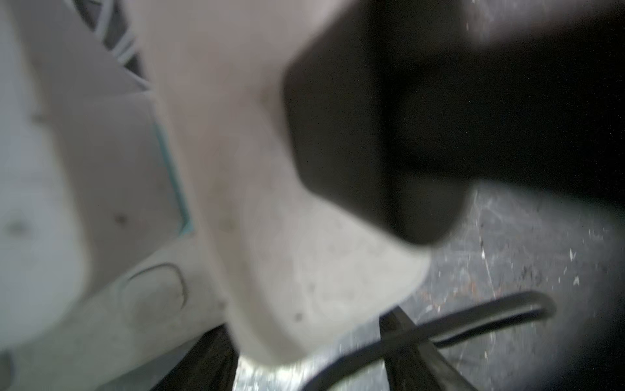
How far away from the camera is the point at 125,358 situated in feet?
0.287

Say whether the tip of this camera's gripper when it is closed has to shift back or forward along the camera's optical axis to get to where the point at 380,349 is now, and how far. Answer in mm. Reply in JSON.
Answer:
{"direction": "back", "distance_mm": 18}

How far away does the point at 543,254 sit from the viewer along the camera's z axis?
0.185 meters

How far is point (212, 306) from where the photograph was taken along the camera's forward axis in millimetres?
99

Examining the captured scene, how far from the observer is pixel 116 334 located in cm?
8.7

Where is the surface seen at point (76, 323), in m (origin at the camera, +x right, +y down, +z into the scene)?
(-0.090, 0.049, 0.083)

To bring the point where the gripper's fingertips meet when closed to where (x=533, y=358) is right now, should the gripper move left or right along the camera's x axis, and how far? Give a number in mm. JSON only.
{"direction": "right", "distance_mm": 180}

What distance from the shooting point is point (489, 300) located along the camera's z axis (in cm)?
16.1

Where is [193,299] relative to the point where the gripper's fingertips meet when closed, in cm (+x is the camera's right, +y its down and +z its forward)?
(-5.2, -0.4, 0.2)

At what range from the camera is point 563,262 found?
19.5cm

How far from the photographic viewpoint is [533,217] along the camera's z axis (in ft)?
0.593

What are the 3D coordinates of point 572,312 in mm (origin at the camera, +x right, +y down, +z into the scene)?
(236, 109, 198)

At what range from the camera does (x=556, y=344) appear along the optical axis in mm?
189

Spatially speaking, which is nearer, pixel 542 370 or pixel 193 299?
pixel 193 299

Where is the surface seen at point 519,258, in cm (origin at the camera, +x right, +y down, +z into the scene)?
(16.5, 5.4, 17.4)

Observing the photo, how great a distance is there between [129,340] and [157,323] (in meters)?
0.011

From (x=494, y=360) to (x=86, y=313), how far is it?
246 mm

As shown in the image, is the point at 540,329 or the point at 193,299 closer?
the point at 193,299

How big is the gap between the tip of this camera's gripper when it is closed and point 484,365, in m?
0.157

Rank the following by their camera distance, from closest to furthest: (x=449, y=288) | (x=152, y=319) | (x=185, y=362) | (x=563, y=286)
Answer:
1. (x=185, y=362)
2. (x=152, y=319)
3. (x=449, y=288)
4. (x=563, y=286)

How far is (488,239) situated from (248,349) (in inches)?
6.90

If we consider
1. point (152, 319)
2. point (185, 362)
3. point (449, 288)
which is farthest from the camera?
point (449, 288)

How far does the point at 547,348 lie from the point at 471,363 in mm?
93

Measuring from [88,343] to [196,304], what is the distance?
0.038m

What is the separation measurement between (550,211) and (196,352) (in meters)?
0.273

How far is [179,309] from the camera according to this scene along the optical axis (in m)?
0.094

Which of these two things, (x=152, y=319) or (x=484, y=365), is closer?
(x=152, y=319)
